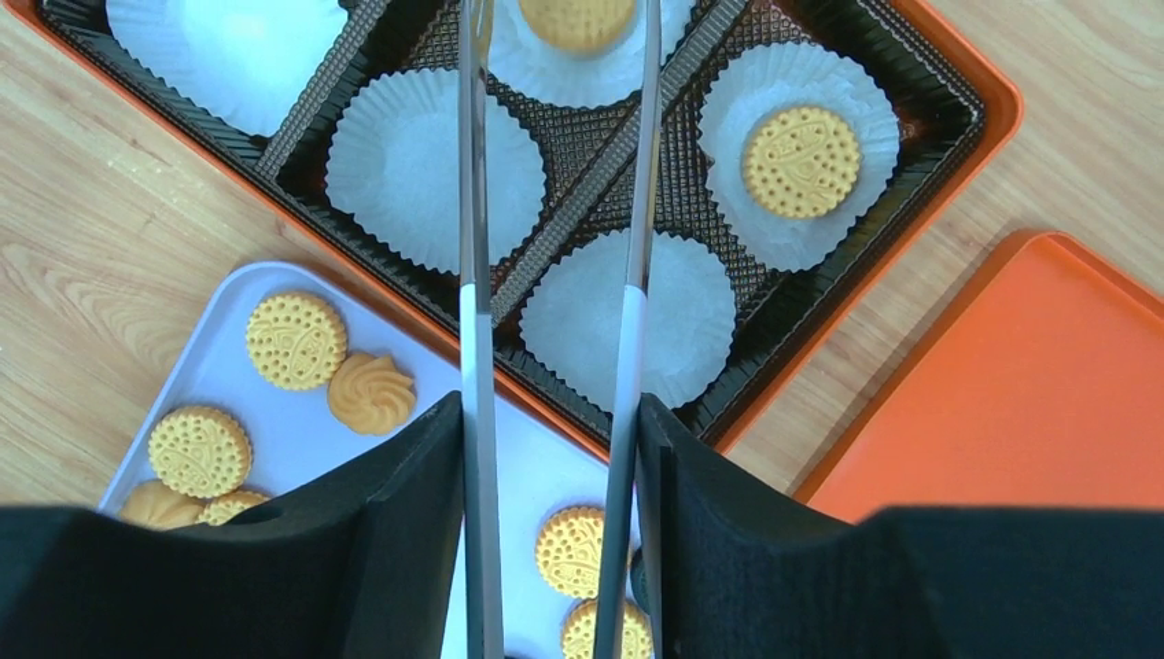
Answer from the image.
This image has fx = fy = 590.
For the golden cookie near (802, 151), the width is 48mm.
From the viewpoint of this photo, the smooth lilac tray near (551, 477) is 298mm away.
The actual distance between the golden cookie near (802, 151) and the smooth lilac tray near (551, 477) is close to 191mm.
